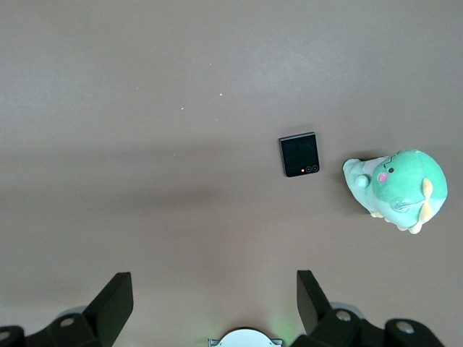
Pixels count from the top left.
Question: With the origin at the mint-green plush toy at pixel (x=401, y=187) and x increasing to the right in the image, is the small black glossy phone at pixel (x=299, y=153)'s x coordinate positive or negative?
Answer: negative

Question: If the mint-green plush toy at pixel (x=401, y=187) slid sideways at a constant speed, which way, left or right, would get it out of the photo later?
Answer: left

